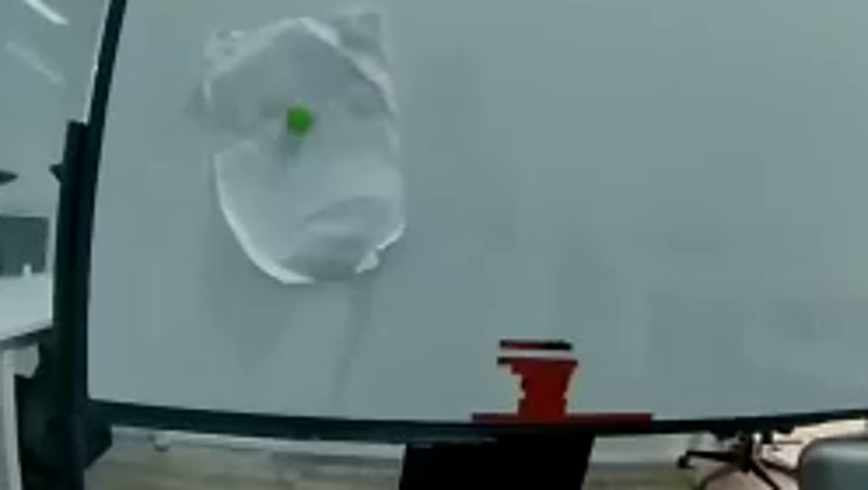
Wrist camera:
Could you tell me whether the sheet @ (306, 148) would fit into a gap 10 cm wide? no
distance camera the sheet @ (306, 148)
Tell me briefly. Around 56.5 cm.
